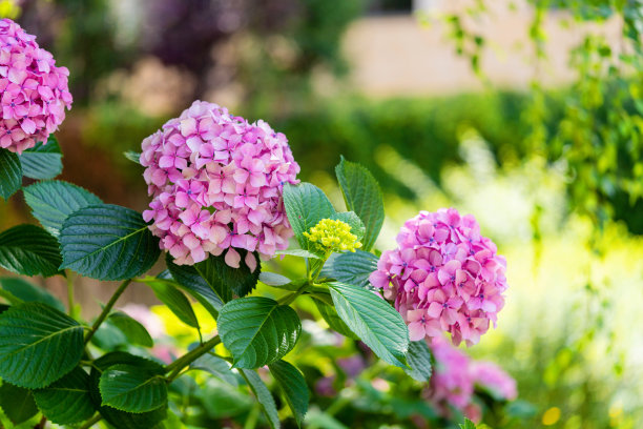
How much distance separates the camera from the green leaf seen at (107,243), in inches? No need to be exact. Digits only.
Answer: 42
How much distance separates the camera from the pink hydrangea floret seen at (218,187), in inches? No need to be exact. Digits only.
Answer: 40
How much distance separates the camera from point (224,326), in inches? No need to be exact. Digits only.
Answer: 39
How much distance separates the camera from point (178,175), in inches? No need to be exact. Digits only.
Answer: 41
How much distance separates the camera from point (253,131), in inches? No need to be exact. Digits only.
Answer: 42
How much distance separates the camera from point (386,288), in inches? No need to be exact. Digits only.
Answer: 42
